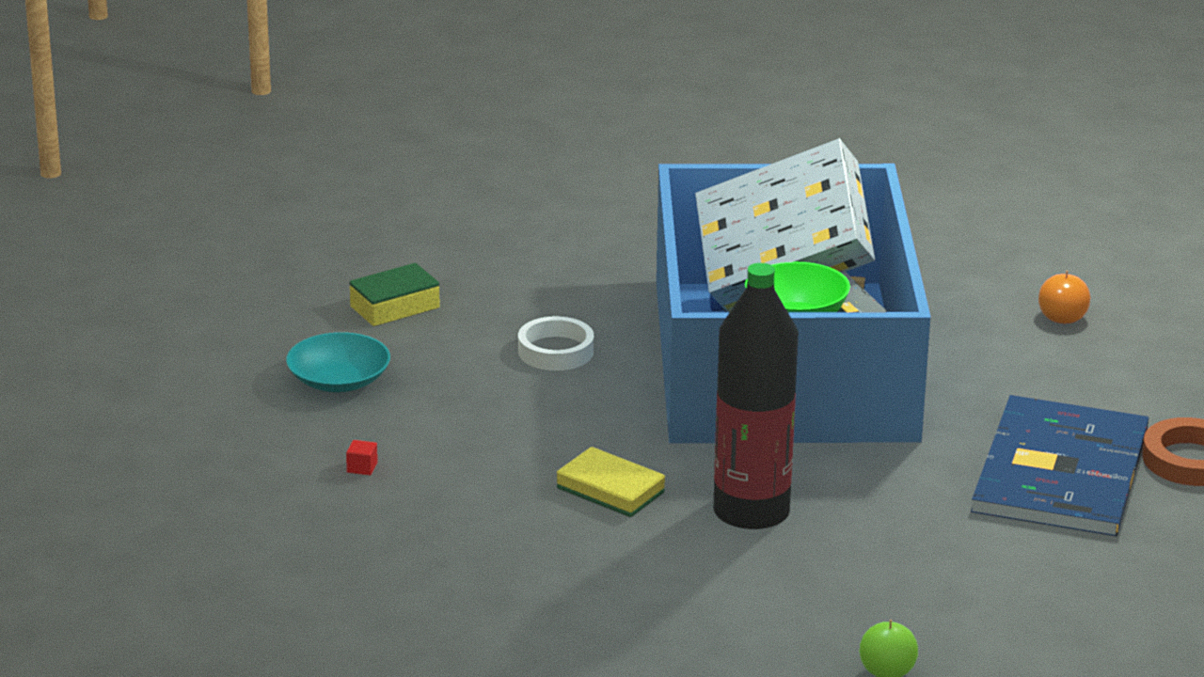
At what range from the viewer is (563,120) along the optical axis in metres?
4.434

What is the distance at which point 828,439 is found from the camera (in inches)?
144.59

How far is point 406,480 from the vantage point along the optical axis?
11.783ft

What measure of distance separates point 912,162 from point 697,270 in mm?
482

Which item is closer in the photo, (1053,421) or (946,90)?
(1053,421)

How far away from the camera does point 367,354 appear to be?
3.817m

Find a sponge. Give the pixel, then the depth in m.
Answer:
(394,294), 3.902 m

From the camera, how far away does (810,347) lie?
3.610 m

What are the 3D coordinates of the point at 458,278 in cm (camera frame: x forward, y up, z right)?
(402.0, 7.7, -18.6)

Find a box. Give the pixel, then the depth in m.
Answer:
(784, 219), 3.794 m

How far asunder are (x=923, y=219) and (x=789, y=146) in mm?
278

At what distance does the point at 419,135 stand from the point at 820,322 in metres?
0.981

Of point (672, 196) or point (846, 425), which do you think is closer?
point (846, 425)

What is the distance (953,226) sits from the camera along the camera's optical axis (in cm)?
416.2

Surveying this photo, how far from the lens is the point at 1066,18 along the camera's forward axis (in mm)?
4769

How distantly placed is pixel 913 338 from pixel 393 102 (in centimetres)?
114.9

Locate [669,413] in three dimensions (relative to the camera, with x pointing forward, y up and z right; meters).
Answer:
(3.662, -0.088, 0.079)

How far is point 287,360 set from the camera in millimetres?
3770

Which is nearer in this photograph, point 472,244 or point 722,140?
point 472,244
